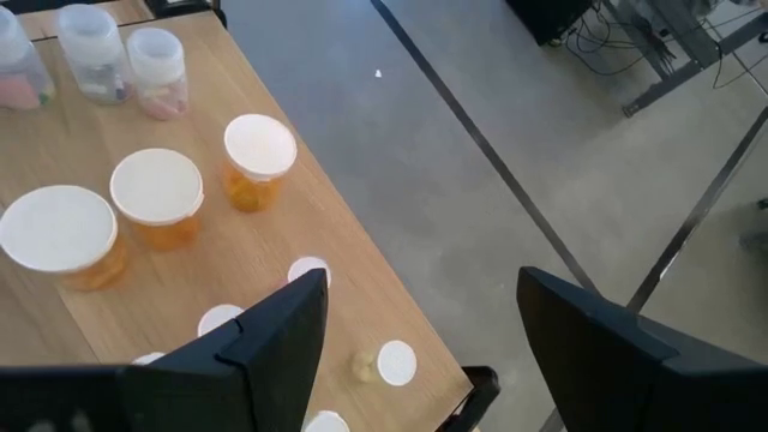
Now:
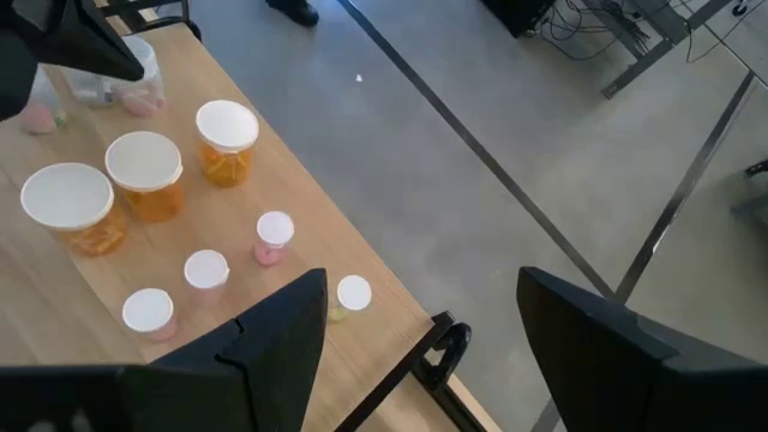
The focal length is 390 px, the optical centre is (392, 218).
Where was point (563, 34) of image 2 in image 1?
[589, 46]
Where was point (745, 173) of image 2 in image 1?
[758, 205]
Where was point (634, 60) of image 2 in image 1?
[658, 80]
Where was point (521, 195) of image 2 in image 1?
[532, 208]
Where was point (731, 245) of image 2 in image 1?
[737, 277]
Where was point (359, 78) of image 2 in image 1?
[378, 74]
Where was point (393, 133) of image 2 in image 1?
[408, 134]
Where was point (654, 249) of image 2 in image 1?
[661, 275]
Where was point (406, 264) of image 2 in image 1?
[410, 271]
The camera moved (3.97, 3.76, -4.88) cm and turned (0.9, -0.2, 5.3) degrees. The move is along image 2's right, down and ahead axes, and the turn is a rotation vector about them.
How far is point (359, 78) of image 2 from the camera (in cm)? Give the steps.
In image 1: (378, 74)
Lens distortion: small
Corrected for the turn = (378, 74) rotated by (-0.9, 0.2, -5.3) degrees = (367, 83)
Disparity in x = 367 - 359 = 8 px, too small to triangulate
Depth ≈ 179.9 cm
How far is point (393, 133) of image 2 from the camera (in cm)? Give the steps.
In image 1: (408, 134)
Lens distortion: small
Corrected for the turn = (408, 134) rotated by (-0.9, 0.2, -5.3) degrees = (402, 139)
Disparity in x = 402 - 393 = 9 px, too small to triangulate
Depth ≈ 174.7 cm
